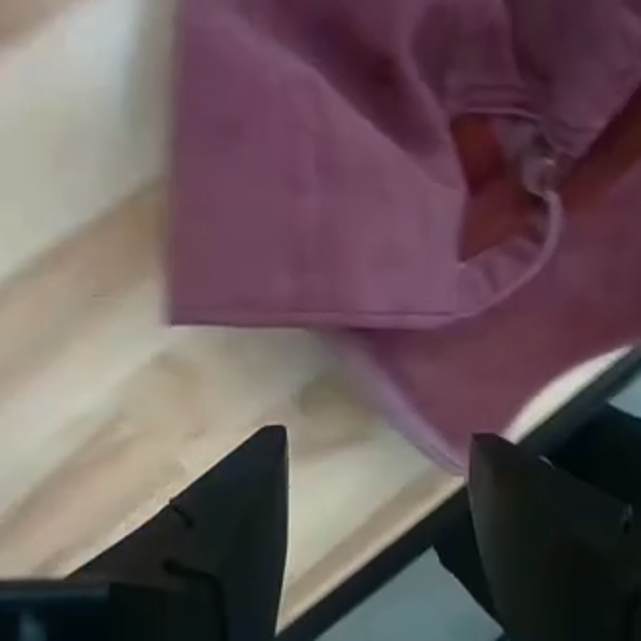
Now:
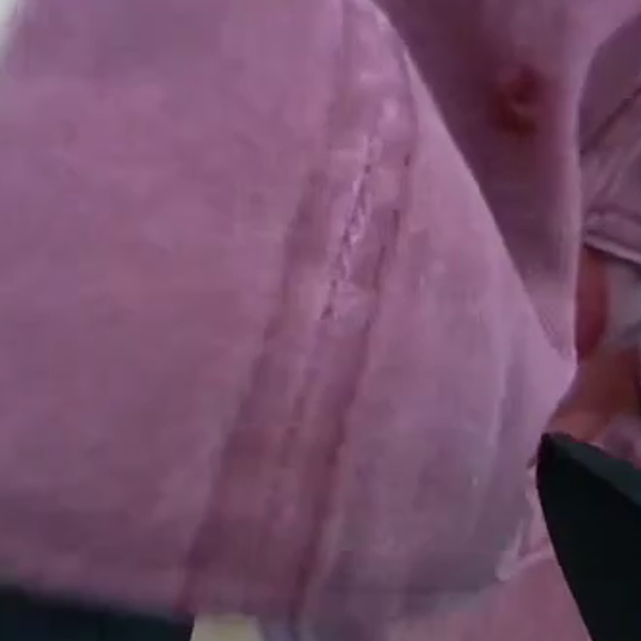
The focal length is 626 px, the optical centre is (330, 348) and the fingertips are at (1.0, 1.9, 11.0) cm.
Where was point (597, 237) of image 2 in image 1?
[478, 106]
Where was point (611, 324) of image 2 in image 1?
[505, 154]
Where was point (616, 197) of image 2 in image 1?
[474, 82]
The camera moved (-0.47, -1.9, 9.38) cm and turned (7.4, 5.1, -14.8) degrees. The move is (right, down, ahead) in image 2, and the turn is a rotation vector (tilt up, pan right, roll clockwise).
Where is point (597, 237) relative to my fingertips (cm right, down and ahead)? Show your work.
Same point in image 1: (478, 106)
Lens distortion: small
Corrected for the turn = (478, 106) rotated by (-7.4, -5.1, 14.8) degrees = (460, 234)
Parallax in x = 460 - 597 = -137 px
Pixels from centre = 460 - 330 = 130 px
Depth = (focal length * move right - pixels from centre * move ahead) / parallax = (626 * (-0.47) - 130 * 9.38) / (-137) = (-294.22 - 1219.4) / (-137) = -1513.62 / (-137) = 11.0 cm
Right of the camera = (x - centre x) * depth / focal length = (597 - 330) * 11.0 / 626 = 4.7 cm
Down from the camera = (y - centre y) * depth / focal length = (237 - 348) * 11.0 / 626 = -2.0 cm
From the fingertips = (right, down, depth) - fingertips = (4.7, -2.0, 11.0) - (1.0, 1.9, 11.0) = (3.7, -3.9, 0.0) cm
Between the fingers? no
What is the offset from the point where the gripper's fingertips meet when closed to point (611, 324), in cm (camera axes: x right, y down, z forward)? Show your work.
Same point in image 1: (505, 154)
Lens distortion: small
Corrected for the turn = (505, 154) rotated by (-7.4, -5.1, 14.8) degrees = (474, 283)
Parallax in x = 474 - 611 = -137 px
Pixels from centre = 474 - 330 = 144 px
Depth = (focal length * move right - pixels from centre * move ahead) / parallax = (626 * (-0.47) - 144 * 9.38) / (-137) = (-294.22 - 1350.72) / (-137) = -1644.94 / (-137) = 12.0 cm
Right of the camera = (x - centre x) * depth / focal length = (611 - 330) * 12.0 / 626 = 5.4 cm
Down from the camera = (y - centre y) * depth / focal length = (324 - 348) * 12.0 / 626 = -0.5 cm
From the fingertips = (right, down, depth) - fingertips = (5.4, -0.5, 12.0) - (1.0, 1.9, 11.0) = (4.4, -2.4, 1.0) cm
Between the fingers? no
